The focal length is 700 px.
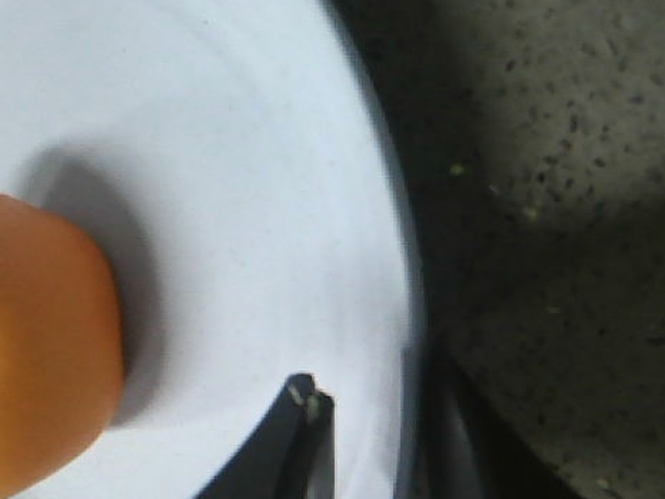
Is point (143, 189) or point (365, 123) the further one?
point (143, 189)

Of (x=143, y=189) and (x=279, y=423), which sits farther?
(x=143, y=189)

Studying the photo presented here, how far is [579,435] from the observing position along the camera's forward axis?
5.13 inches

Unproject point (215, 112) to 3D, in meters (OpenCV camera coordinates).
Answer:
(-0.025, -0.030, 0.154)

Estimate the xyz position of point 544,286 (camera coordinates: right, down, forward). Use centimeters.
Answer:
(3.9, 0.7, 13.0)

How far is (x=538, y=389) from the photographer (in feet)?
0.438

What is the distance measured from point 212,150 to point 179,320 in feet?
0.147

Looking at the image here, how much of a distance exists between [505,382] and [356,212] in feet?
0.145

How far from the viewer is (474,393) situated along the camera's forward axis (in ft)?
0.334

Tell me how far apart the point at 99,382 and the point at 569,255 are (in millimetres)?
105

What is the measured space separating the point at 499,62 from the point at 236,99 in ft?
0.182

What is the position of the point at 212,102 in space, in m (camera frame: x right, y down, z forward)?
(-0.026, -0.032, 0.154)

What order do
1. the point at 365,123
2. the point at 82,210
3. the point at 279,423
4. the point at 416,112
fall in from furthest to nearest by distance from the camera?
1. the point at 82,210
2. the point at 416,112
3. the point at 365,123
4. the point at 279,423

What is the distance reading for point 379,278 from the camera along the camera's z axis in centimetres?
13.2

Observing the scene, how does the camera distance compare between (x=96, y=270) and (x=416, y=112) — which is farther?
(x=96, y=270)

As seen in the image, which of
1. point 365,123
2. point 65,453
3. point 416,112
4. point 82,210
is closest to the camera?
point 365,123

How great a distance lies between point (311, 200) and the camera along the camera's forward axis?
14.4cm

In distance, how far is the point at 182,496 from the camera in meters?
0.183

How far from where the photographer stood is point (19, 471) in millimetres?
154

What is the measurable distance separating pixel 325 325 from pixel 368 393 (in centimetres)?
1.7

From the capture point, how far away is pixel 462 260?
0.138 m

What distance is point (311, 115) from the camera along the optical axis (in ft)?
0.438
